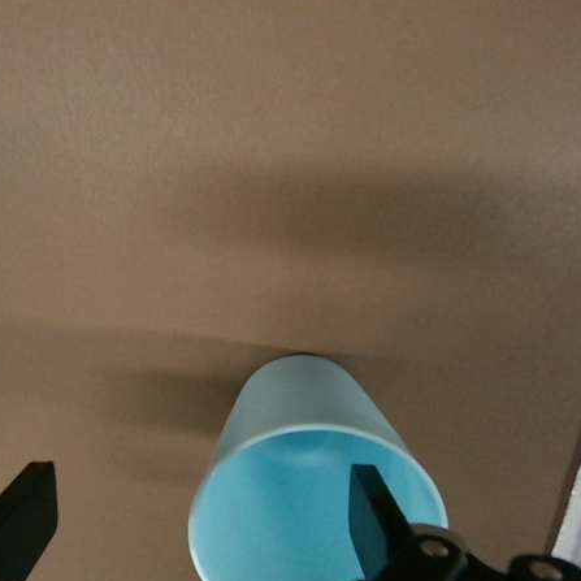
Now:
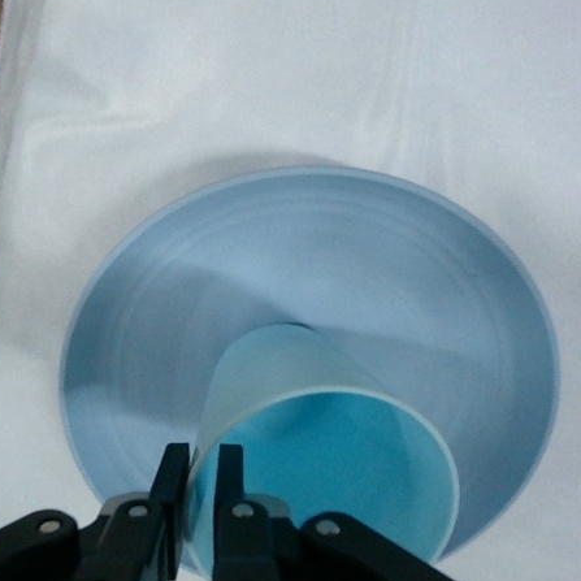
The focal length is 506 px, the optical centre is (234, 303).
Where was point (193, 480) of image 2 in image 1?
on the gripper
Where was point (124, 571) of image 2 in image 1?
on the gripper
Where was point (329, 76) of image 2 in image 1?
out of view
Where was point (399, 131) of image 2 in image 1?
out of view
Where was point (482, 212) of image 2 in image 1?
out of view
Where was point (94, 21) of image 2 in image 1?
out of view
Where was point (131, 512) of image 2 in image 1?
on the gripper
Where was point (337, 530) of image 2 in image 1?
on the gripper
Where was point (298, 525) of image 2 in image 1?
on the gripper
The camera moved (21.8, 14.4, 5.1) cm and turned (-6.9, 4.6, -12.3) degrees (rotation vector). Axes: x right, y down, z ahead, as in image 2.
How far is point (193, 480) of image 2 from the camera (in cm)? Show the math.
Match in image 1: it moves with the camera, so can't triangulate
Depth ~ 13.5 cm
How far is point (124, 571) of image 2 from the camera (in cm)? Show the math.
Match in image 1: it moves with the camera, so can't triangulate
Depth ~ 9.0 cm
